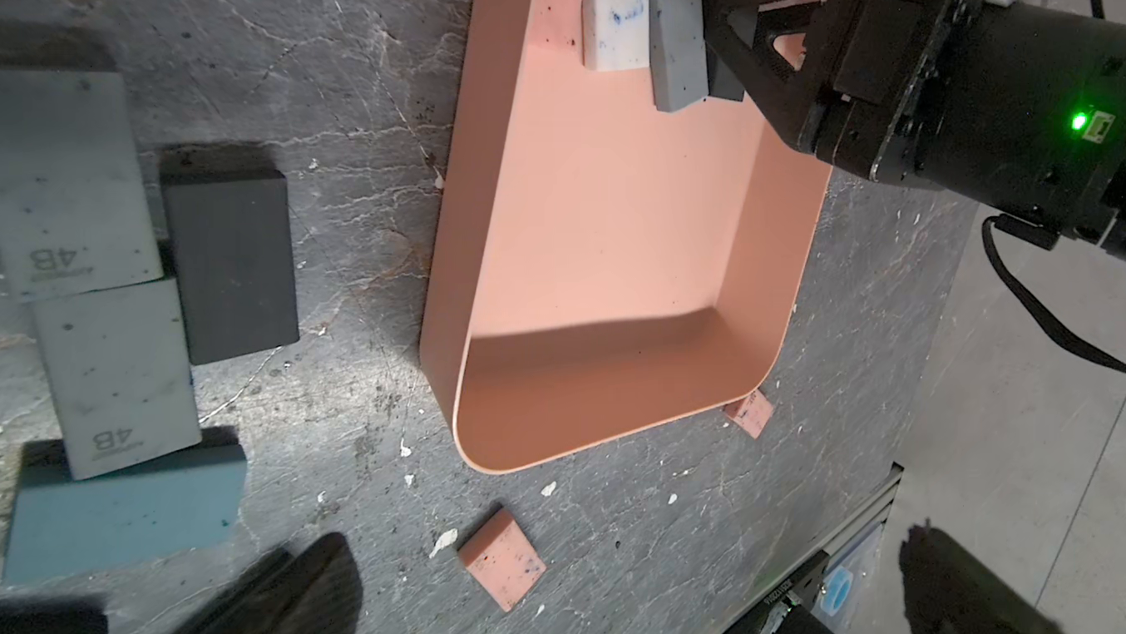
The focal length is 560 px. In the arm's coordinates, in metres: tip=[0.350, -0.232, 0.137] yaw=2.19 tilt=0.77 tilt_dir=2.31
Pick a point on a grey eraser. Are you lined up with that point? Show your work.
Grey eraser: pixel (678, 44)
Going straight down, the gripper lands at: (366, 314)
Gap right in the image ≈ 0.121 m
Gap up in the image ≈ 0.071 m
Image right, in the arm's axes = (cos(yaw), sin(yaw)) = (cos(2.19), sin(2.19)) = (-0.580, 0.814)
Image up, in the arm's axes = (-sin(yaw), cos(yaw)) = (-0.814, -0.580)
Move = gap right * image right + gap up * image up = 0.121 * (-0.580, 0.814) + 0.071 * (-0.814, -0.580) = (-0.128, 0.057) m
Goal = tip + move = (0.350, -0.232) + (-0.128, 0.057) = (0.222, -0.175) m
Distance to move = sqrt((-0.128)^2 + 0.057^2) = 0.140 m
Lined up (within 0.02 m)? 0.140 >= 0.02, so no
